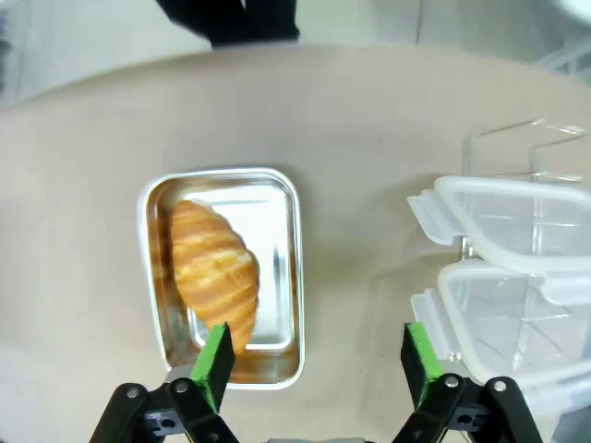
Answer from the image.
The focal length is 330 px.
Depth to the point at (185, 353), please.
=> 29.5 cm
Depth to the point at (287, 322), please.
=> 31.2 cm
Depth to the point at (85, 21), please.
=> 116.2 cm
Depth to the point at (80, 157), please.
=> 30.4 cm
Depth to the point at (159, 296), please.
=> 26.5 cm
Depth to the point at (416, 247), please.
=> 30.0 cm
